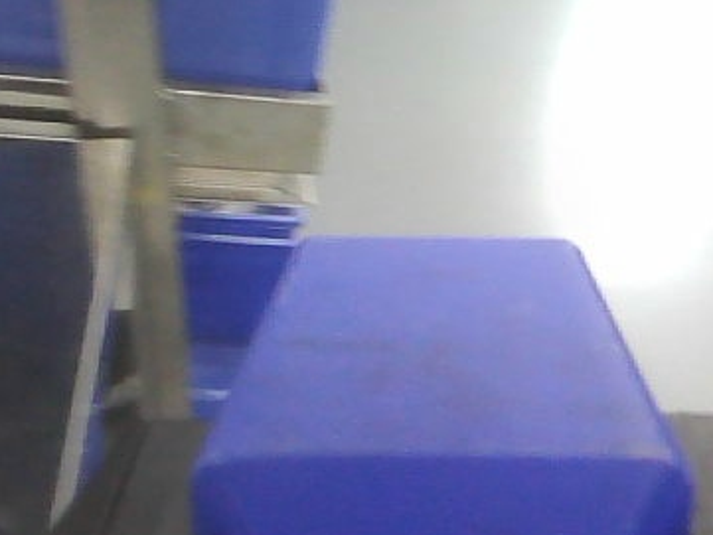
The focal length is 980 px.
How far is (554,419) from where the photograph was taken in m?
0.085

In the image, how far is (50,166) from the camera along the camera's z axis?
2.260ft

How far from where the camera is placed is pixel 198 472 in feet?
0.261

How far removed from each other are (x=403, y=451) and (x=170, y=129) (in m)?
0.685

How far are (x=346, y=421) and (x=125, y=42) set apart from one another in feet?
2.096

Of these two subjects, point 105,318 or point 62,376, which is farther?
point 105,318

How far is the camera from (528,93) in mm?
2511

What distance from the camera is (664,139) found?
229.6cm

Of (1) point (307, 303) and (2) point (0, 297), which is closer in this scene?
(1) point (307, 303)

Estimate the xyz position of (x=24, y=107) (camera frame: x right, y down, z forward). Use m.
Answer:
(-0.241, -0.118, 0.741)

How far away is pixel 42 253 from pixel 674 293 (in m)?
1.422

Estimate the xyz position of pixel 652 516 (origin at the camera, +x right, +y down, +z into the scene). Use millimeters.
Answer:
(23, 19, 76)

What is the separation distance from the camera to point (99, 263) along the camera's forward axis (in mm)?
581

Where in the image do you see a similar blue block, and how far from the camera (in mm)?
[437,389], 93 mm

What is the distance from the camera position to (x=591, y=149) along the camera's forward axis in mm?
2258

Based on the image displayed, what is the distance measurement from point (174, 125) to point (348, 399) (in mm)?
686

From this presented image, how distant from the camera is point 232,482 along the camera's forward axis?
7.9 centimetres
